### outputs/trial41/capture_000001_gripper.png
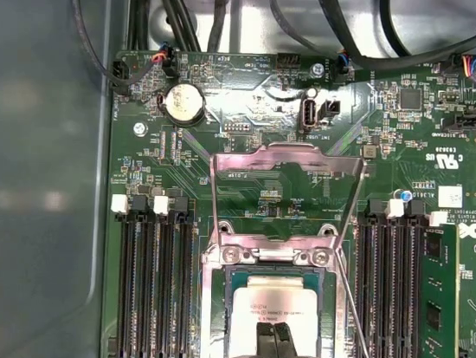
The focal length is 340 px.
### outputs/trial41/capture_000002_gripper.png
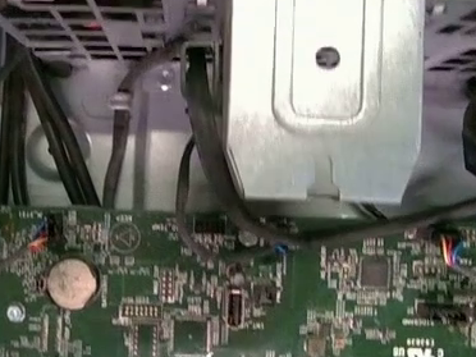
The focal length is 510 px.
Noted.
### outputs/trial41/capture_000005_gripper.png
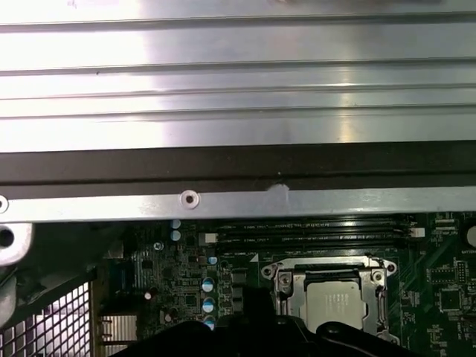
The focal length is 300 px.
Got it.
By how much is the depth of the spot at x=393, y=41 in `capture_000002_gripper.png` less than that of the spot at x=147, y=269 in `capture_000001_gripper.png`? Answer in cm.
4.8 centimetres

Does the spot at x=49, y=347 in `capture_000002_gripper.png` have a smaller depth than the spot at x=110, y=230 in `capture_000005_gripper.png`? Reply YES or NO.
NO

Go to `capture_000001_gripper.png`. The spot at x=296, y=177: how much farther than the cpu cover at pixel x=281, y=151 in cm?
around 5.8 centimetres

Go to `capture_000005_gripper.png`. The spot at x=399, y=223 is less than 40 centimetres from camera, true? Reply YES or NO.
YES

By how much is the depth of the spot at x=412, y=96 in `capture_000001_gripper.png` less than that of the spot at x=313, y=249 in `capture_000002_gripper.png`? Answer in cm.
2.8 centimetres

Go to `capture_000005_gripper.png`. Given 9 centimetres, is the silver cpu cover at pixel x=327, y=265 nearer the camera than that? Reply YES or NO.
NO

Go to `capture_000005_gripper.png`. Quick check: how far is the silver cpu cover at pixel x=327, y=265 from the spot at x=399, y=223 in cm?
around 6.1 centimetres

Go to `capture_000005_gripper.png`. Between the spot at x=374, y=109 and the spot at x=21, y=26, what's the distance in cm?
around 30.5 centimetres

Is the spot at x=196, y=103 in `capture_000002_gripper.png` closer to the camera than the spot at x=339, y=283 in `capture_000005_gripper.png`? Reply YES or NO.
YES

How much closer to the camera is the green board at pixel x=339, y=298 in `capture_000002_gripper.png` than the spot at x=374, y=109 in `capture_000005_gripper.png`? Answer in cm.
3.6 centimetres

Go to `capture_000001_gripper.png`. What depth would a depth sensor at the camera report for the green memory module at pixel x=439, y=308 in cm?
around 15.4 centimetres

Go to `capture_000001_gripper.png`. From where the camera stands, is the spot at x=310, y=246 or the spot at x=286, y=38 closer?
the spot at x=310, y=246

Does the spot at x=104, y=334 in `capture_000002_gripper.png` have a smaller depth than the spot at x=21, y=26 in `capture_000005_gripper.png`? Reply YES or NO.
YES

